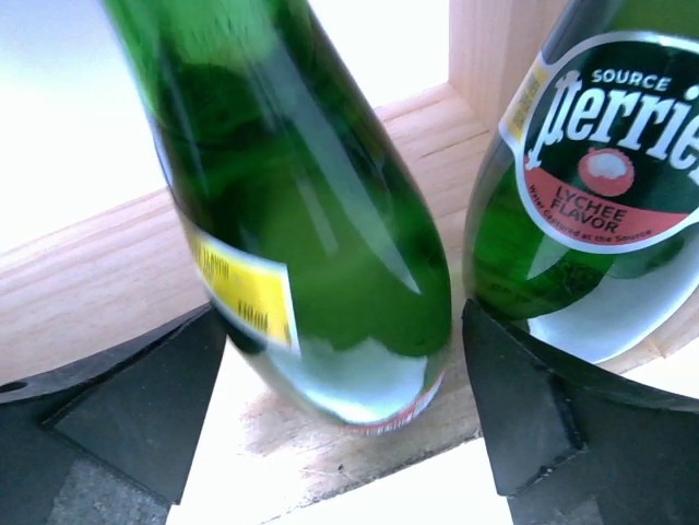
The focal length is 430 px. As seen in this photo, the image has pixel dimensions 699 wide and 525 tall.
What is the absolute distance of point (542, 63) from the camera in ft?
0.289

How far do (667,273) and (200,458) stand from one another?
6.97 inches

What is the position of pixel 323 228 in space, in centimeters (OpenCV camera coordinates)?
(-0.7, -0.7, 9.0)

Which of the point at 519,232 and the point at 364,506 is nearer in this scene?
the point at 519,232

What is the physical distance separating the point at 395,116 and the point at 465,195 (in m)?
0.073

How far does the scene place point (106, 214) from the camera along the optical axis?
26.0 centimetres

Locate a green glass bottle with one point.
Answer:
(318, 219)

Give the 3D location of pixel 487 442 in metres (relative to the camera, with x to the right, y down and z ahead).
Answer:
(0.037, 0.052, 0.122)

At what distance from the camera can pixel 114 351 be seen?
97 mm

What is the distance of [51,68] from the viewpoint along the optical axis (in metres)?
0.207

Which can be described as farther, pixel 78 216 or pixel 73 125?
pixel 78 216

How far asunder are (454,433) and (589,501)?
0.099m

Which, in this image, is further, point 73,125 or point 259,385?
point 73,125

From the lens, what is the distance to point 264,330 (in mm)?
105

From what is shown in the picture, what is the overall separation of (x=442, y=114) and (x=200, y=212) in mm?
198

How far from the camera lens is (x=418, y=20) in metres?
0.242

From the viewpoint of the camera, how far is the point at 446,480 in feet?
0.523

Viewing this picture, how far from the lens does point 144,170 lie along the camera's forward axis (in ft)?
0.844
